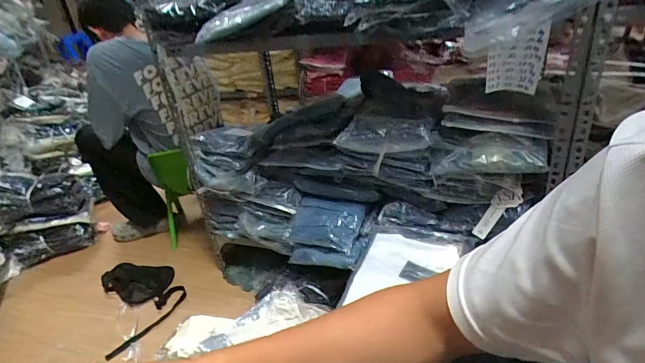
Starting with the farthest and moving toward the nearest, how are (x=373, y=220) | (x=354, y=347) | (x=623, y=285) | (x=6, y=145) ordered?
(x=6, y=145) → (x=373, y=220) → (x=354, y=347) → (x=623, y=285)

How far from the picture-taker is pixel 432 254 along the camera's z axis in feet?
2.980

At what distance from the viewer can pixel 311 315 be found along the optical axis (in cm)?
103.7

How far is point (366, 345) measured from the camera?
14.16 inches

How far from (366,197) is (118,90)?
0.898 metres

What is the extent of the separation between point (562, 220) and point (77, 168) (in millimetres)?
2061

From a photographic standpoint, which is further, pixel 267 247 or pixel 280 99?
pixel 280 99

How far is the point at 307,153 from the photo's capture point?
1.065 metres

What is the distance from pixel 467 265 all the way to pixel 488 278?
1.37 inches

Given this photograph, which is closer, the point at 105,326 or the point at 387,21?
the point at 387,21

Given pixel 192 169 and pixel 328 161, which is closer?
pixel 328 161

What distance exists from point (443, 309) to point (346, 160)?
636 millimetres

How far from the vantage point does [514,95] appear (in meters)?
0.761

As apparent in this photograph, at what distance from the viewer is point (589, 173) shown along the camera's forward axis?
252mm

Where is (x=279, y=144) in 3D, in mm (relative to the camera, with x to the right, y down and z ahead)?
(-127, -109, 1112)

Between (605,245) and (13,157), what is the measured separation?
237.1cm

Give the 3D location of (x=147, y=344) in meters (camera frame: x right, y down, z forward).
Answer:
(-0.501, 0.467, 1.086)

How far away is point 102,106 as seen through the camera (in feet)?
4.340

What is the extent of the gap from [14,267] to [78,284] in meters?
0.329

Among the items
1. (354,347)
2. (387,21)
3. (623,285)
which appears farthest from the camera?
(387,21)

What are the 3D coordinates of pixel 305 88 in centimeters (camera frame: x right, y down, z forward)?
(-9.5, -51.9, 210.5)

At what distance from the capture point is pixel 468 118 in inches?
31.46

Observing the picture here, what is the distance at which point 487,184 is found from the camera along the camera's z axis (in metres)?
0.851
